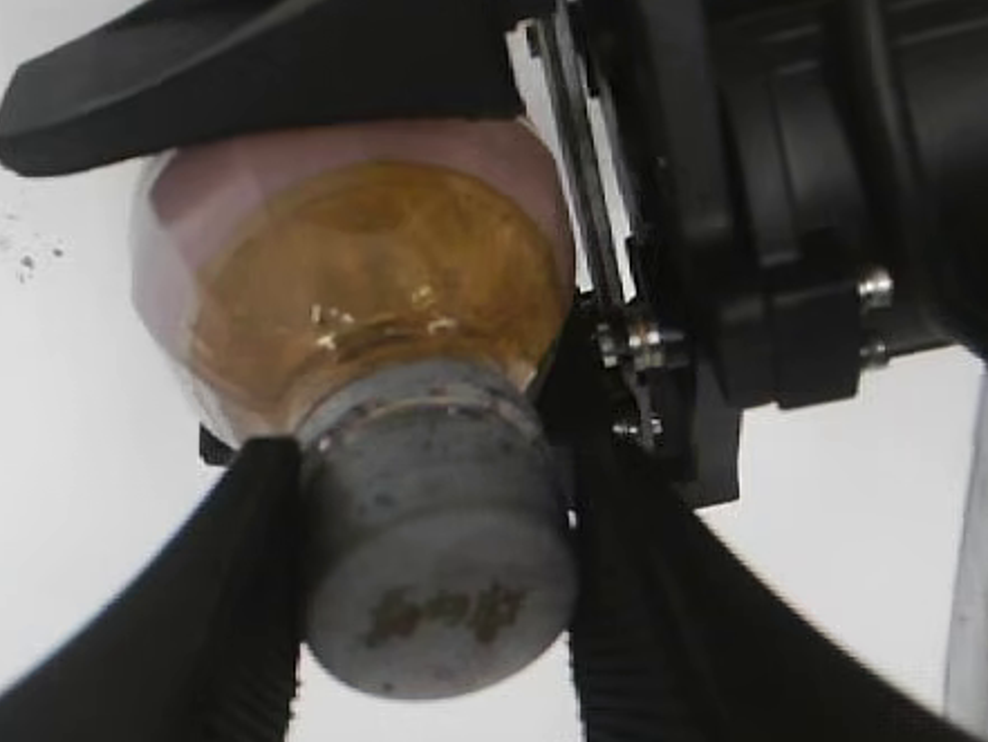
Prompt: Could you estimate how far the grey cap at pixel (429, 550) is from the fingertips of the gripper?
Response: 1.4 cm

